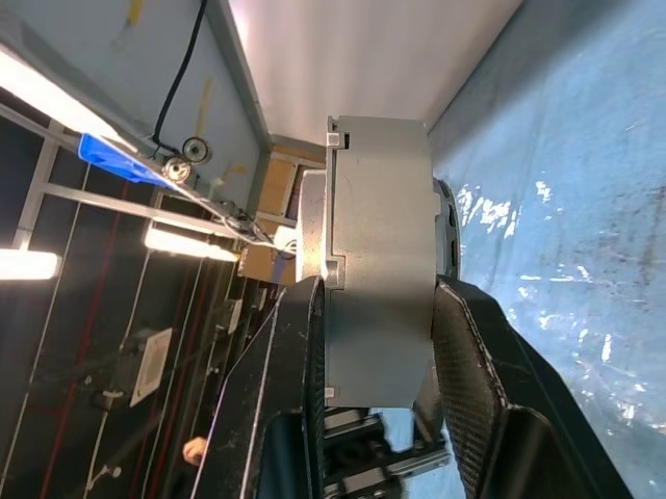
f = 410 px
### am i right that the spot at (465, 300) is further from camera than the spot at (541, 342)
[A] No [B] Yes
A

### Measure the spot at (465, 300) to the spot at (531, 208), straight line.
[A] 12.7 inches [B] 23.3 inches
A

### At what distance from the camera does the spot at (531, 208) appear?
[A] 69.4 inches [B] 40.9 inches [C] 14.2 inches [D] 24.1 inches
C

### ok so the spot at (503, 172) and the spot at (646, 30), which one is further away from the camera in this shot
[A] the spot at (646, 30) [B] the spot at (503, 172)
B

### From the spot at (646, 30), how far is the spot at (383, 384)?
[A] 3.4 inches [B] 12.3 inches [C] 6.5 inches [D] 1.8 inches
B

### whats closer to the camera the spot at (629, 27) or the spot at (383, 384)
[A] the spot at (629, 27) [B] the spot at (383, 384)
B

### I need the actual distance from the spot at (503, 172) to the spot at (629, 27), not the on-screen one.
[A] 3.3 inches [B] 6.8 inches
B

